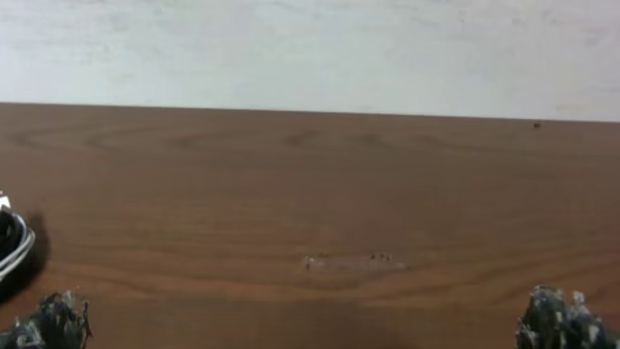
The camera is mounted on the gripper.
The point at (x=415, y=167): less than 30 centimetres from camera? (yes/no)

no

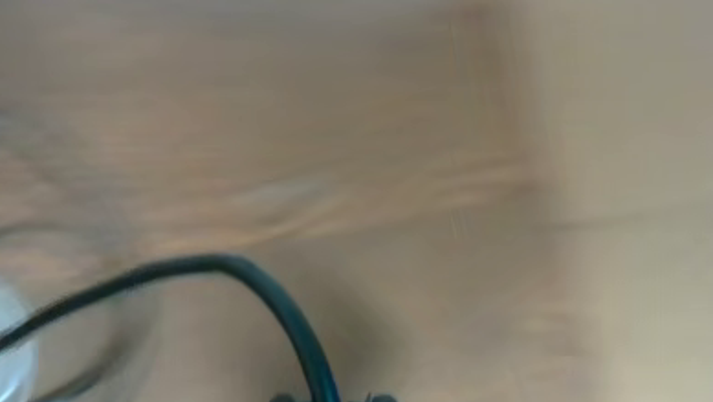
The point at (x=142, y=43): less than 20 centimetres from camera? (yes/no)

no

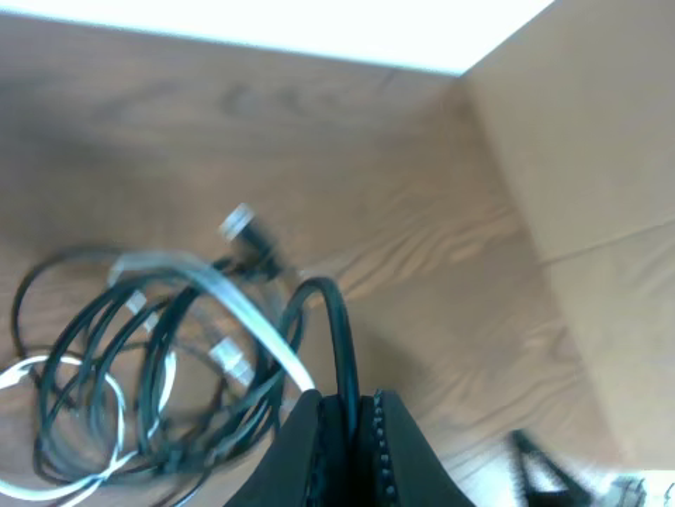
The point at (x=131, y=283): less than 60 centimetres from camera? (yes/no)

yes

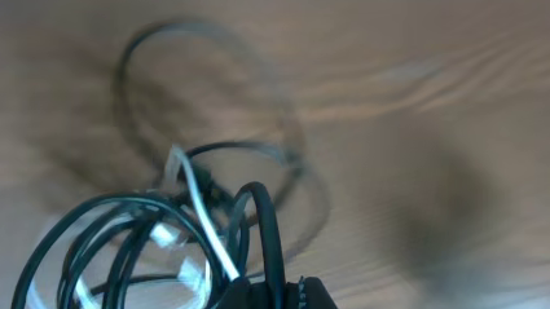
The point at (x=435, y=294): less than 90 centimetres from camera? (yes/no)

yes

